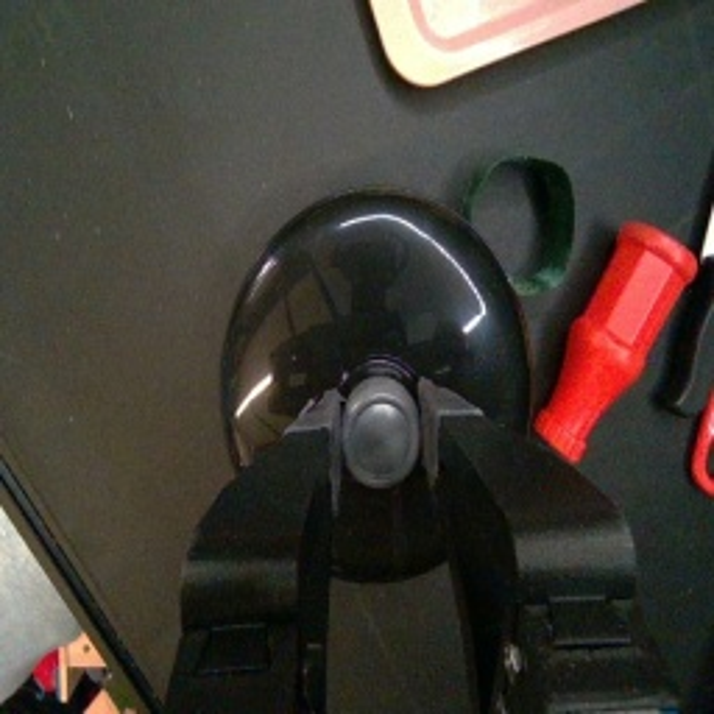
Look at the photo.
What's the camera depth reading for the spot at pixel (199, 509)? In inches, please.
8.3 inches
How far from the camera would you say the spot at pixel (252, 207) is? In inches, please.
7.5 inches
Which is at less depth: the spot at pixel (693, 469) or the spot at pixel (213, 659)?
the spot at pixel (213, 659)
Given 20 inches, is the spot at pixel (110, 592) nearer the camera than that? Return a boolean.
true
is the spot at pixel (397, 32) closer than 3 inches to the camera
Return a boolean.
false
